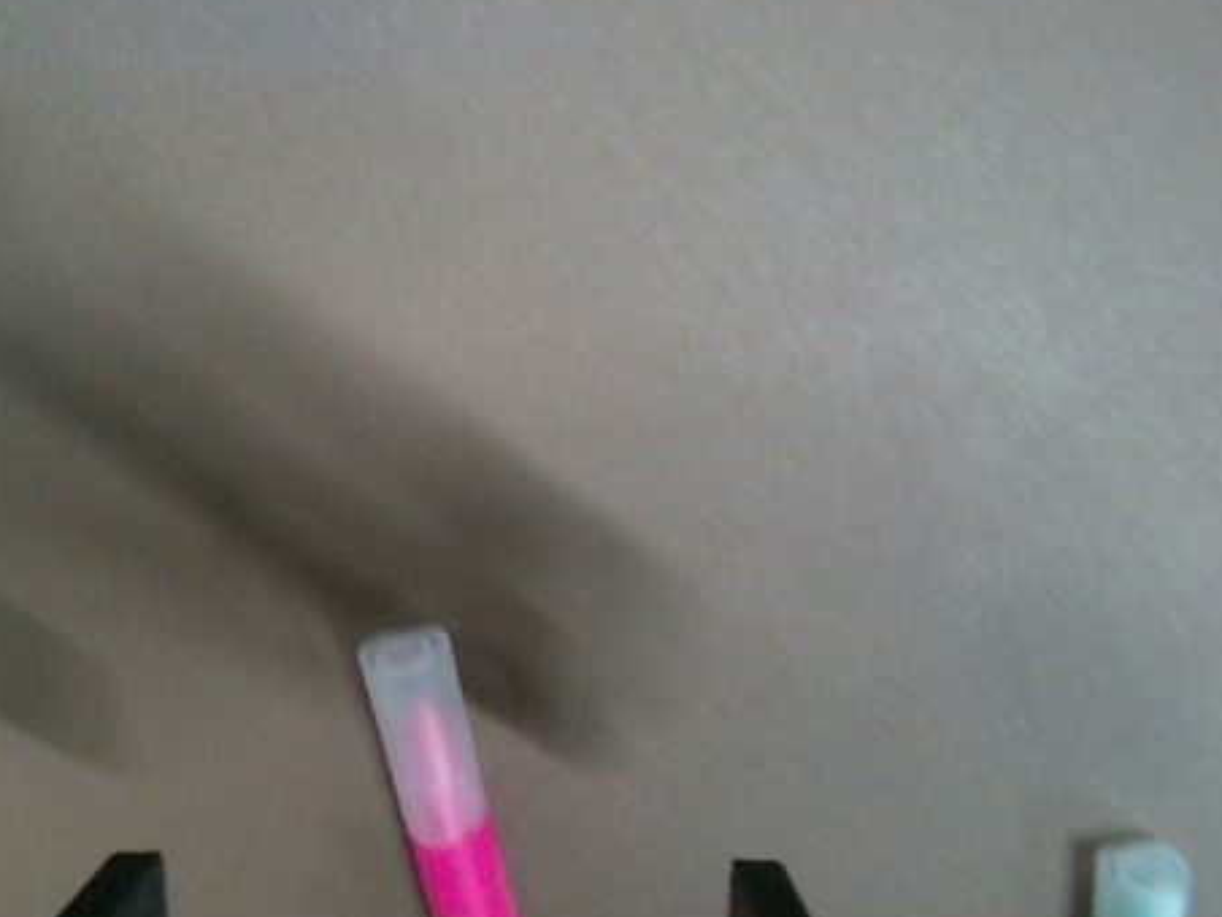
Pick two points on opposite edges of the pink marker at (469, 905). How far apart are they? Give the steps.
Physical size ≈ 1.5 cm
Endpoints: (431, 915), (513, 895)
Size in the image = √((513 − 431)² + (915 − 895)²) = 84 px
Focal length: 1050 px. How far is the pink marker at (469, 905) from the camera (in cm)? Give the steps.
Depth = focal length × physical size ÷ size in the image = 1050 × 1.5 ÷ 84 = 18.8 cm
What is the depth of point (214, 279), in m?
0.153
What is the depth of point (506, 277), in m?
0.154
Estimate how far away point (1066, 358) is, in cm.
16.0
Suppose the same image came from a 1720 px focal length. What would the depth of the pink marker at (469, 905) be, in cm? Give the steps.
Depth = focal length × physical size ÷ size in the image = 1720 × 1.5 ÷ 84 = 30.7 cm
